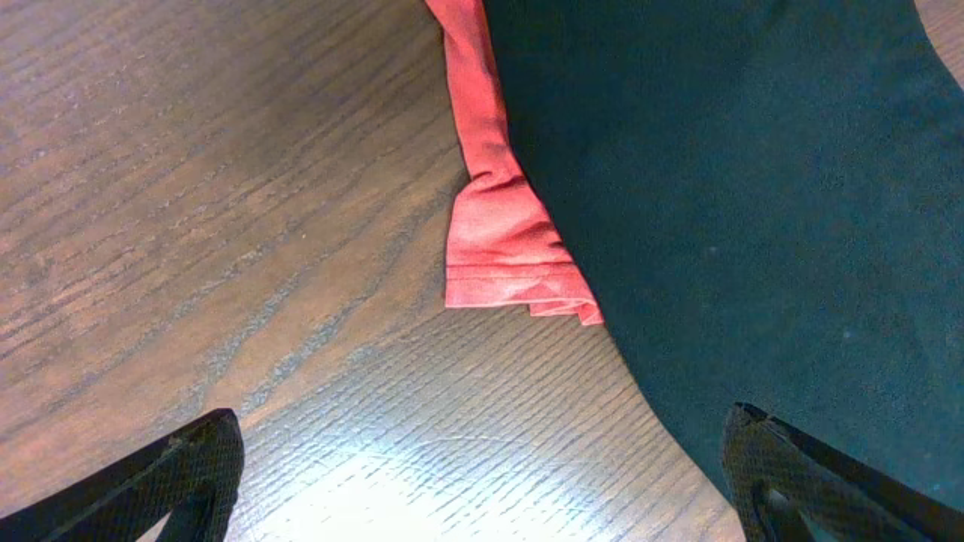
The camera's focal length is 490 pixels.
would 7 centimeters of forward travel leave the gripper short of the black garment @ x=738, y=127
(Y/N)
Y
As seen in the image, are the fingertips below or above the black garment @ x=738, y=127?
below
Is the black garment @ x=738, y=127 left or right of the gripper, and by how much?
12.8 centimeters to the right
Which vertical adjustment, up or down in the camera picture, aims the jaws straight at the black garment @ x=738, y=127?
up
